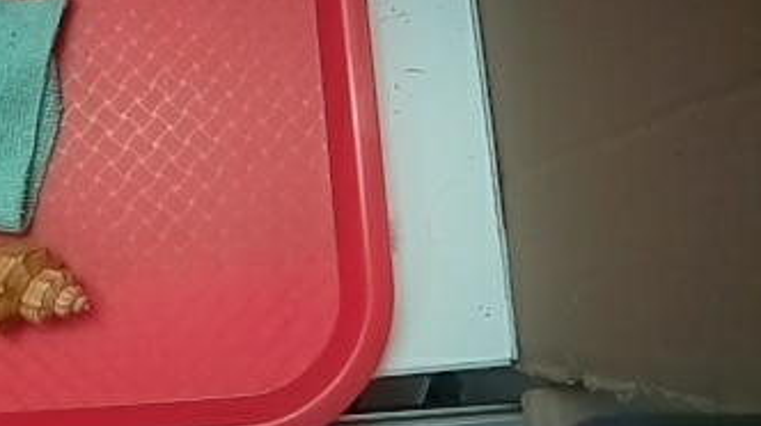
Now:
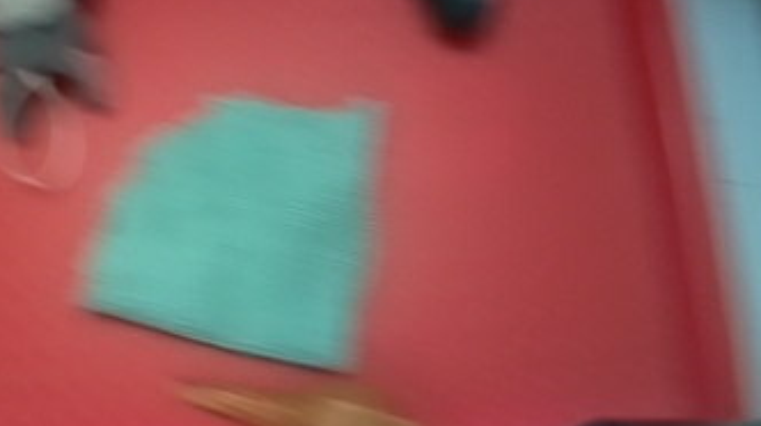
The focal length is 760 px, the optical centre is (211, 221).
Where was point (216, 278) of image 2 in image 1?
out of view
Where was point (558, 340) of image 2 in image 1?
[226, 212]
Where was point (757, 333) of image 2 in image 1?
[420, 211]
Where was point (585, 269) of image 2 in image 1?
[256, 147]
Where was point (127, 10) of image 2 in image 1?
out of view
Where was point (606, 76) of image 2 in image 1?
out of view
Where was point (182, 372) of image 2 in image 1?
out of view
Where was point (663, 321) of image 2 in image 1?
[327, 197]
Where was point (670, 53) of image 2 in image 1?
out of view
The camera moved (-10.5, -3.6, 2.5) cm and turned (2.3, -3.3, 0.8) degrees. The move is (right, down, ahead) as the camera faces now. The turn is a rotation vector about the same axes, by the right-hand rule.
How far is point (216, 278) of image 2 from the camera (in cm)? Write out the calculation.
Match in image 1: out of view, so can't triangulate
Estimated depth: about 28.3 cm
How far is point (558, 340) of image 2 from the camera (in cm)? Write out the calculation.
Match in image 1: (226, 212)
Lens distortion: small
With the camera's turn undone = (226, 212) rotated by (-2.3, 3.3, -0.8) degrees = (270, 242)
Parallax in x = 270 - 558 = -288 px
Pixels from centre = 270 - 211 = 59 px
Depth = (focal length * move right - pixels from centre * move ahead) / parallax = (760 * (-10.5) - 59 * 2.5) / (-288) = (-7980 - 147.5) / (-288) = -8127.5 / (-288) = 28.2 cm
